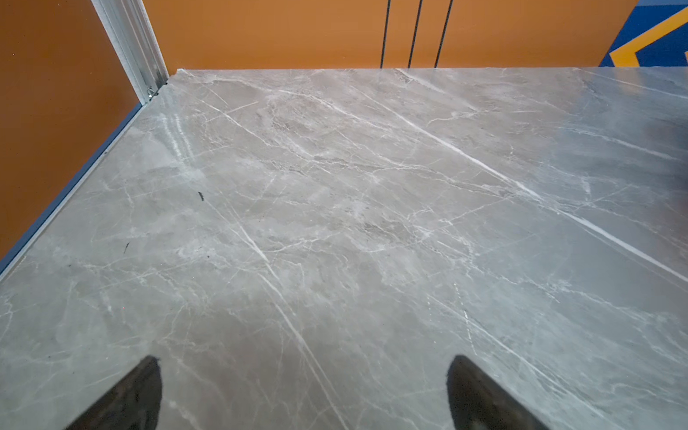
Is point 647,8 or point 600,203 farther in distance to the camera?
point 647,8

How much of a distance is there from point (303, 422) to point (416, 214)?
151mm

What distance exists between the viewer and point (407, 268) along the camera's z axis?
0.683 ft

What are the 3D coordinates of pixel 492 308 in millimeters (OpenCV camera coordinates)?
(88, 52, 195)

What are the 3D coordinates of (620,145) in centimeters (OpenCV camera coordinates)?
(24.4, -5.9, 30.0)

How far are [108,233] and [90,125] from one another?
19.9 cm

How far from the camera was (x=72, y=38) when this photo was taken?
0.289m

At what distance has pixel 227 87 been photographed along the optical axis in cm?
35.7

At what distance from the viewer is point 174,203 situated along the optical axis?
0.235 m

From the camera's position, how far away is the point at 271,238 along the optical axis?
217 millimetres

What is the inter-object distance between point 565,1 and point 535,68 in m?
0.069

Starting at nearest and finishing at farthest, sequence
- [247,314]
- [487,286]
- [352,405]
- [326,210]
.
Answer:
1. [352,405]
2. [247,314]
3. [487,286]
4. [326,210]

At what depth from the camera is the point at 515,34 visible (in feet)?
1.300

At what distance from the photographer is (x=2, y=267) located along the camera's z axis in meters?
0.232

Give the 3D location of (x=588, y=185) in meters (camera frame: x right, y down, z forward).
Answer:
(0.193, -0.023, 0.266)

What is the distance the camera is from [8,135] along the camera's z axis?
0.753 ft

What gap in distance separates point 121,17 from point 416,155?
0.399 metres

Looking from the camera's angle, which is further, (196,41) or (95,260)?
(196,41)

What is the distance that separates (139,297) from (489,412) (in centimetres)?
20.0

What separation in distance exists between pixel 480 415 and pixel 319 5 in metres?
0.412

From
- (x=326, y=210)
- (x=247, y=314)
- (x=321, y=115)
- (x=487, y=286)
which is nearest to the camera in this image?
(x=247, y=314)

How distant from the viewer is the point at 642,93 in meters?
0.358

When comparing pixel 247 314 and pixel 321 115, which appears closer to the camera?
pixel 247 314
